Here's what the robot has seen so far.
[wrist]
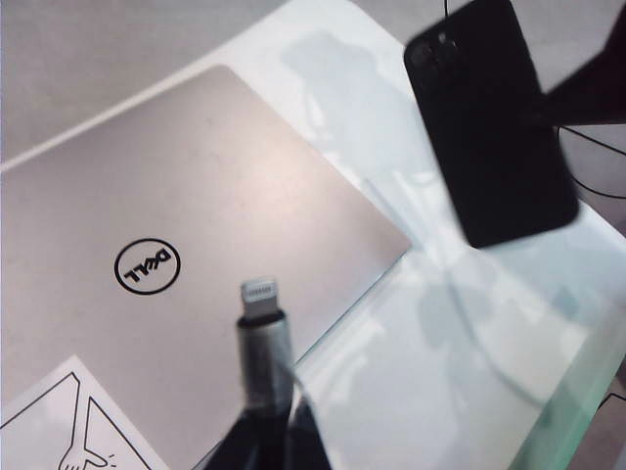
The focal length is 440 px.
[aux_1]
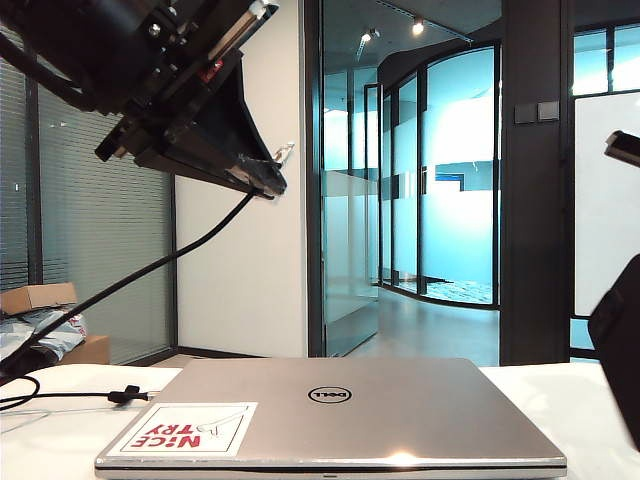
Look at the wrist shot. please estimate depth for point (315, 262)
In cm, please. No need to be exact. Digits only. 32
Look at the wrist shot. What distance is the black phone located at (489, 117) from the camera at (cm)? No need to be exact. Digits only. 30
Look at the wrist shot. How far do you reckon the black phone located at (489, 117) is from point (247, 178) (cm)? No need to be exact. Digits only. 18
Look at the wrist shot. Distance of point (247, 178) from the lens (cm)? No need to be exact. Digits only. 34
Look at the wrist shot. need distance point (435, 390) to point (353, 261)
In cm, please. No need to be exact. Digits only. 11
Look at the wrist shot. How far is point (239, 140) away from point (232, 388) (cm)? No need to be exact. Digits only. 19
